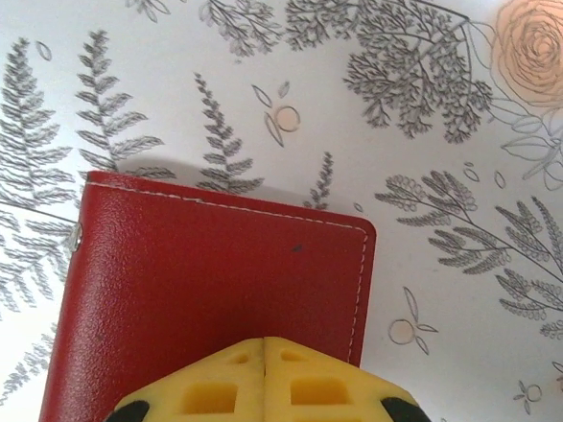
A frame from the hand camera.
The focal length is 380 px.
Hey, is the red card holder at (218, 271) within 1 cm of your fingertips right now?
no
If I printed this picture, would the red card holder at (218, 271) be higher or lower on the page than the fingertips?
higher
